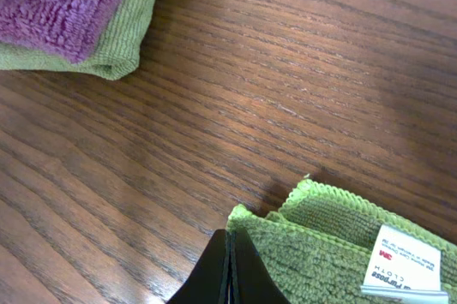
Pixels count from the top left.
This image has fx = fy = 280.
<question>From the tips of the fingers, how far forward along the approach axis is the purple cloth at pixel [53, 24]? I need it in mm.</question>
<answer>44</answer>
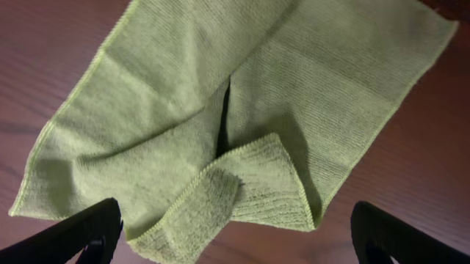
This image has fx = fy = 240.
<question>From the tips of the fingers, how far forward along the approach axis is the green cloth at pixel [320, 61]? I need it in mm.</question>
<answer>112</answer>
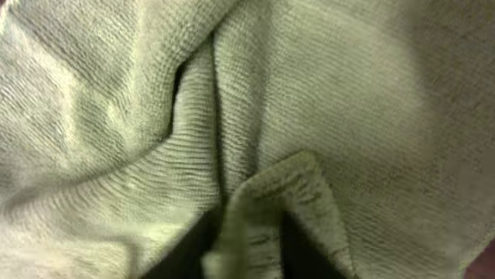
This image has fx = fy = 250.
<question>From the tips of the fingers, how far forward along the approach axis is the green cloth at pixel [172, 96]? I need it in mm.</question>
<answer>34</answer>
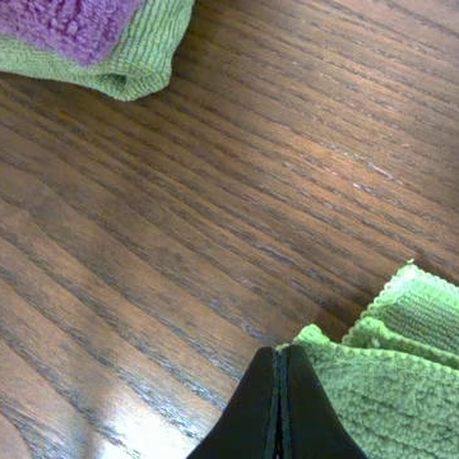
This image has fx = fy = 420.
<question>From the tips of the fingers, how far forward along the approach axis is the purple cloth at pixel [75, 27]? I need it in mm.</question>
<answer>46</answer>
